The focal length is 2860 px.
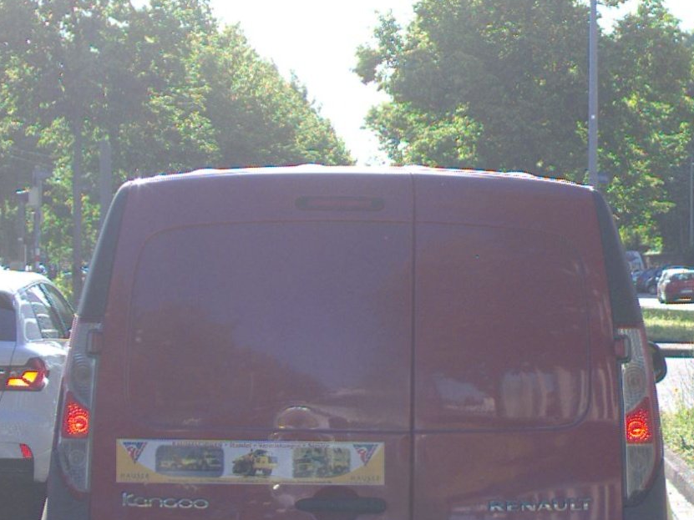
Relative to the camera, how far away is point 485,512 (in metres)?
7.47

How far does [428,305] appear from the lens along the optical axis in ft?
24.6

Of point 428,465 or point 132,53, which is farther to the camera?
point 132,53

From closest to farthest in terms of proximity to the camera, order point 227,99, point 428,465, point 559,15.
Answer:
point 428,465
point 559,15
point 227,99

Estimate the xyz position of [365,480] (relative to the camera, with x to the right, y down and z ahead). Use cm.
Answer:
(5, 57, 747)

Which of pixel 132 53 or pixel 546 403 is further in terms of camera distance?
pixel 132 53

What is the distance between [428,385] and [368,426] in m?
0.20

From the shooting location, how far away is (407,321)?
749cm

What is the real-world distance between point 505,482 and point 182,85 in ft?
203

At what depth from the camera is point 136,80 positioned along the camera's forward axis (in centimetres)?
6957

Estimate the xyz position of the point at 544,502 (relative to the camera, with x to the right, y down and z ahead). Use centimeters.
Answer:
(52, 63, 749)

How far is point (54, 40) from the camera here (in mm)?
68321

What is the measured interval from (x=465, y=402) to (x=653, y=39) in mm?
59140

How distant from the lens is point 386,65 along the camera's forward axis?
6982 cm

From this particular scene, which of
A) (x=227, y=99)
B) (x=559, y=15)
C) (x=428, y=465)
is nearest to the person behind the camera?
(x=428, y=465)

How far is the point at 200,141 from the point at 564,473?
7000 cm

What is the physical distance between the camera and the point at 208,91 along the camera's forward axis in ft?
262

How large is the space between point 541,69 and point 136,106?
34.9ft

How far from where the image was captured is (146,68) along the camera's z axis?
69.2m

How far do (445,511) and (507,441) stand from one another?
0.24 metres

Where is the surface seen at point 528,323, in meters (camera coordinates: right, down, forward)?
(0.48, 0.16, 7.49)

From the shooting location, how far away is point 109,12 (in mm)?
68138

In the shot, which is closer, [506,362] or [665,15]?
[506,362]
